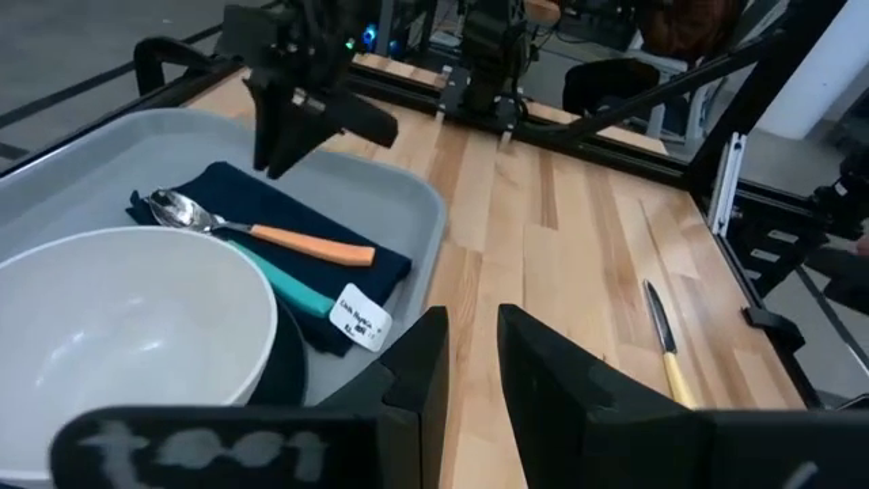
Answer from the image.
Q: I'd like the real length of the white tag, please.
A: Lengthwise, the white tag comes in at around 0.049 metres.
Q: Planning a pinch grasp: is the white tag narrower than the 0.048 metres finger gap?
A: Yes
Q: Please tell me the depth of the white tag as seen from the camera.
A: Looking through the camera, the white tag is about 0.342 metres away.
